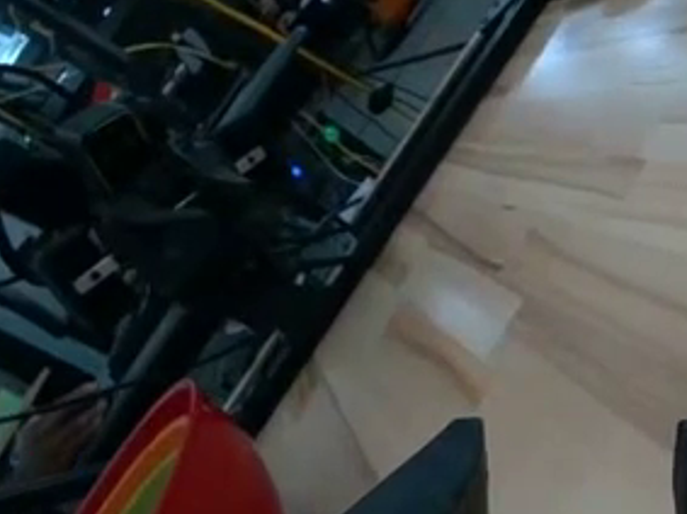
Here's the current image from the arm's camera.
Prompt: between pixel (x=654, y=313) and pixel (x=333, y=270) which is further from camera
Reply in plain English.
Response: That would be pixel (x=333, y=270).

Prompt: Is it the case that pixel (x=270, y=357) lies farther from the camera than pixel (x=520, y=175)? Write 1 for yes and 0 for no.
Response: 1

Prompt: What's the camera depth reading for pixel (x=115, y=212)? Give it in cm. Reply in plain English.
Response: Maybe 57.2 cm.

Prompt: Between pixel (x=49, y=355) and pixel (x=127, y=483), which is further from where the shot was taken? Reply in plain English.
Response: My answer is pixel (x=49, y=355).

